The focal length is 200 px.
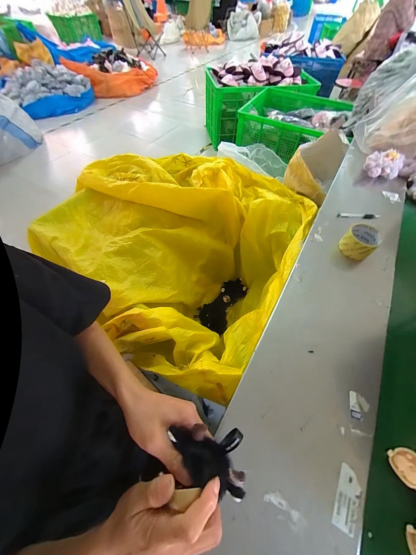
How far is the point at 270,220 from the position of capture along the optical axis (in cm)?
82.0

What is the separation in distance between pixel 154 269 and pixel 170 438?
586mm

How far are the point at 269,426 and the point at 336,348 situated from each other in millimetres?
212

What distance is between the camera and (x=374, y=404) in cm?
38.2

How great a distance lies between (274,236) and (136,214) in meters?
0.598

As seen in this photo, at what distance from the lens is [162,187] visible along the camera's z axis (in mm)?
819

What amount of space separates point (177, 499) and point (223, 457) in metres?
0.059

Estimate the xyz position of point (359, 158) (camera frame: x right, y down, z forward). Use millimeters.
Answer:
(670, -529, 894)

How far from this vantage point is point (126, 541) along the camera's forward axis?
0.700 ft

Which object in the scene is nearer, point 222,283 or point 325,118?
point 222,283

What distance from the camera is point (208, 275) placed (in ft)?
3.146

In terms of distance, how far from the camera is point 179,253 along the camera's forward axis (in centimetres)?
82.9

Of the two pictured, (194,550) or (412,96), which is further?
(412,96)

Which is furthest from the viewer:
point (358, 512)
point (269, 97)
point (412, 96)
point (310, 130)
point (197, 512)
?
point (269, 97)

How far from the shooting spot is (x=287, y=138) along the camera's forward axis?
152.1 centimetres

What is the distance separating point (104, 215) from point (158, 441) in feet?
3.038

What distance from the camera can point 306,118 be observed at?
159.6 cm

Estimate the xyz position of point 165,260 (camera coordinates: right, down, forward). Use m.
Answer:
(-0.165, -0.067, 0.788)

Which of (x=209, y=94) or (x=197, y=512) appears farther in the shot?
(x=209, y=94)

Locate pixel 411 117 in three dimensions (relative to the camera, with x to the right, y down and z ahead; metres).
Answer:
(0.770, -0.608, 0.764)

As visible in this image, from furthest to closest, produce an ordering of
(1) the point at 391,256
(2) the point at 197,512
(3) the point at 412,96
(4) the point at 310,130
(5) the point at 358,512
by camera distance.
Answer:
(4) the point at 310,130, (3) the point at 412,96, (1) the point at 391,256, (5) the point at 358,512, (2) the point at 197,512

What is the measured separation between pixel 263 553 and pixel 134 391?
0.288 m

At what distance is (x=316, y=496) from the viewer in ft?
1.026
